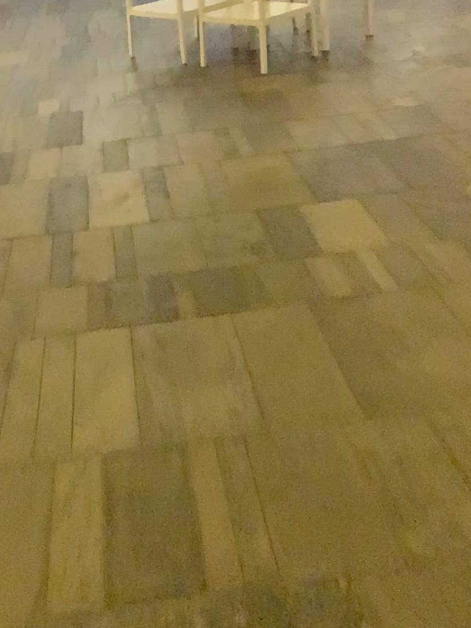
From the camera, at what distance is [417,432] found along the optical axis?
2.01 m

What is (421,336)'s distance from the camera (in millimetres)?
2371

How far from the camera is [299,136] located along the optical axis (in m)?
4.00

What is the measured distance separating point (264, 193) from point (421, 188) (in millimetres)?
565

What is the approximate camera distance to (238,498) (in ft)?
6.05

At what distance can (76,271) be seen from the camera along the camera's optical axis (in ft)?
9.48

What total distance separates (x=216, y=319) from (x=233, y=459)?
2.12 ft

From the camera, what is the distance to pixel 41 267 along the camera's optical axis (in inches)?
116

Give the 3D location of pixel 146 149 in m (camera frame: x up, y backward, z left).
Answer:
(0.71, -3.97, 0.38)

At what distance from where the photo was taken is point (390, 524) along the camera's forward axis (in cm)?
175

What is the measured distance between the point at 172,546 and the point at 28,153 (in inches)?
106

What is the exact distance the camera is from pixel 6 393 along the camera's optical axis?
2.27 meters

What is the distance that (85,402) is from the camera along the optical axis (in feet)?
7.25

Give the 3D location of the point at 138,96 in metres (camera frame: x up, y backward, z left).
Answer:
(1.13, -4.77, 0.51)

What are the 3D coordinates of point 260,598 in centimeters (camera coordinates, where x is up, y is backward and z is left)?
(-49, -160, -4)
